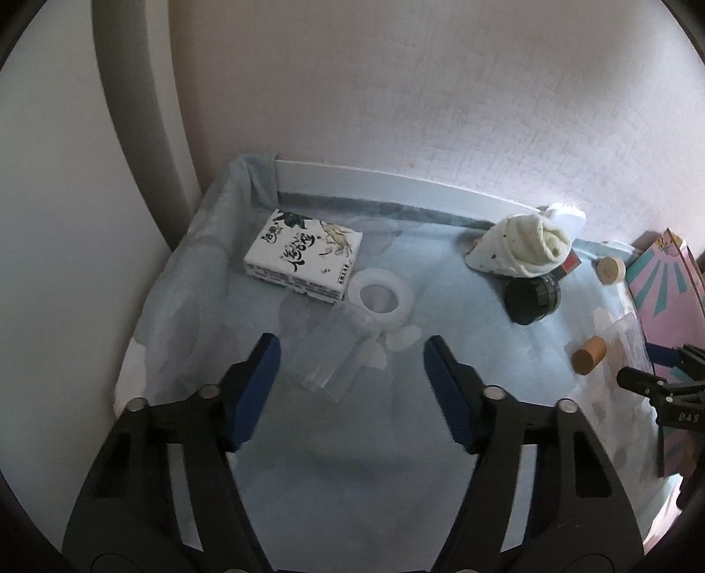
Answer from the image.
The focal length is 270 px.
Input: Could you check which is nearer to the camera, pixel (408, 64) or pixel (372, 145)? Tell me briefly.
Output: Pixel (408, 64), I think.
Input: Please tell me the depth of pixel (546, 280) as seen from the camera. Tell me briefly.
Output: About 16.2 centimetres from the camera.
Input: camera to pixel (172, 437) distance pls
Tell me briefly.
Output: Roughly 5.5 centimetres.
